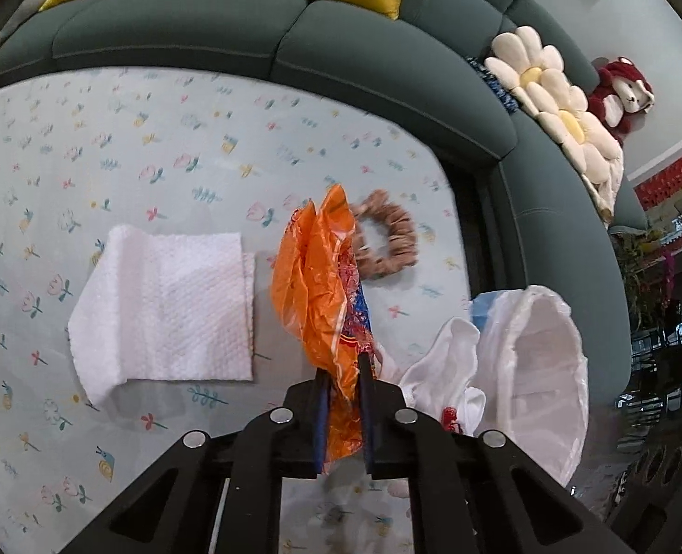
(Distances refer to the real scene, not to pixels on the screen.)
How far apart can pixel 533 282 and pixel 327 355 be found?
0.631 m

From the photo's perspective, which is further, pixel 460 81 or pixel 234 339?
pixel 460 81

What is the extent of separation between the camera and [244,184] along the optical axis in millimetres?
204

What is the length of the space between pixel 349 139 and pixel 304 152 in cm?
5.8

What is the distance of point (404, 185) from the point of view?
0.895 ft

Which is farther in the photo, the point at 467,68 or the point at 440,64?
the point at 467,68

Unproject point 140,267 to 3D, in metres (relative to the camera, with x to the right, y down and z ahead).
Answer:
(-0.130, -0.007, 0.154)

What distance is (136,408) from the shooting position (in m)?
0.125

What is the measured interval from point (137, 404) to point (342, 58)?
68.6 cm

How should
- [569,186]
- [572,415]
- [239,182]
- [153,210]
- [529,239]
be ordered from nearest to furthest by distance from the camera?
1. [153,210]
2. [239,182]
3. [572,415]
4. [529,239]
5. [569,186]

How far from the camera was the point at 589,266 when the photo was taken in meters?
0.560

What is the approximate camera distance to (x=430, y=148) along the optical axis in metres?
0.760

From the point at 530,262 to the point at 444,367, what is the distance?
588mm

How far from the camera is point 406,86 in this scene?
56.0cm

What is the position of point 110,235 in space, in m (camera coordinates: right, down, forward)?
(-0.130, -0.025, 0.122)

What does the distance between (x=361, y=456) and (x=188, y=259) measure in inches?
6.84

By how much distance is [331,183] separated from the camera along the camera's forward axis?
9.33 inches

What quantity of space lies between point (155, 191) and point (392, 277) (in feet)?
0.645

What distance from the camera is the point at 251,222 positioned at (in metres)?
0.196

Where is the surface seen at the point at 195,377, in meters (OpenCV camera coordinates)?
(-0.086, 0.059, 0.146)

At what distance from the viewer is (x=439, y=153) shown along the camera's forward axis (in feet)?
2.517

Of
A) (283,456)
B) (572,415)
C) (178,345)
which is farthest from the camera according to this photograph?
(572,415)

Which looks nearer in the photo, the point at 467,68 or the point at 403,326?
the point at 403,326
